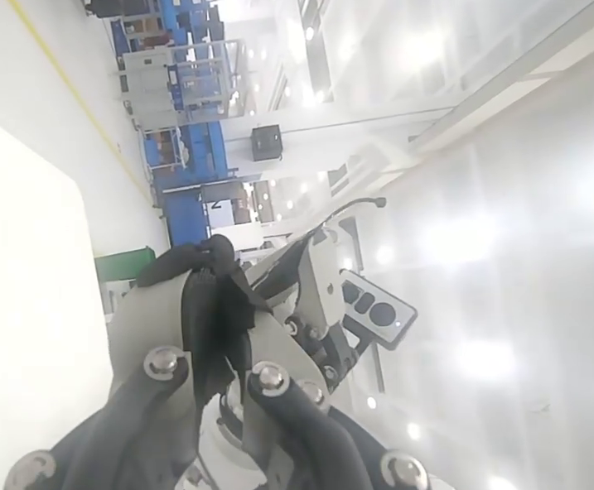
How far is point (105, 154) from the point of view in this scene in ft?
11.23

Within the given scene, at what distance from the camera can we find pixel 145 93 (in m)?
4.73

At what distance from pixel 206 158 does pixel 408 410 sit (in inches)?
197.95

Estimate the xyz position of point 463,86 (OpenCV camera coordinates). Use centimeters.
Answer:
(186.2, -181.6, 508.1)

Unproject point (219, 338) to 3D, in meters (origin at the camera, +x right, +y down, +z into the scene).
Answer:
(-0.028, 0.033, 0.125)

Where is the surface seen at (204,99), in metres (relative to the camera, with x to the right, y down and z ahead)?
(-1.301, -1.922, 5.049)

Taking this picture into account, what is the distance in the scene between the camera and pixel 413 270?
5962 mm

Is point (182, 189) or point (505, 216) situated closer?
point (505, 216)

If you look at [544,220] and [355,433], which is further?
[544,220]

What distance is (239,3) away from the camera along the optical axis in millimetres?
5721

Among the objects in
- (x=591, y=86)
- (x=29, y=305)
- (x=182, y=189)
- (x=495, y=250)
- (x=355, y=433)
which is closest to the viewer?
(x=355, y=433)

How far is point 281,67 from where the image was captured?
6.22 m

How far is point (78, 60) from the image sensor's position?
3.01m

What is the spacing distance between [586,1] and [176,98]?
4114 millimetres

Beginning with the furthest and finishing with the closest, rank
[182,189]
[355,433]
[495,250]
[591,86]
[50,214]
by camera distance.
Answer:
[182,189] > [495,250] > [591,86] > [50,214] > [355,433]

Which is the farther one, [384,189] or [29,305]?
[384,189]

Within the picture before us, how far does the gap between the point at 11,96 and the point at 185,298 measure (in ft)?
7.72

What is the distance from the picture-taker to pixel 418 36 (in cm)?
526.5

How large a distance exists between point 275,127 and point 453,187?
2.51 m

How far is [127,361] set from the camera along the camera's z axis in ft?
0.33

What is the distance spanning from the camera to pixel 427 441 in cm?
571.3

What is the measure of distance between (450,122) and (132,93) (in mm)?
3963

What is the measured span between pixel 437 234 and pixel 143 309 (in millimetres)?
5783
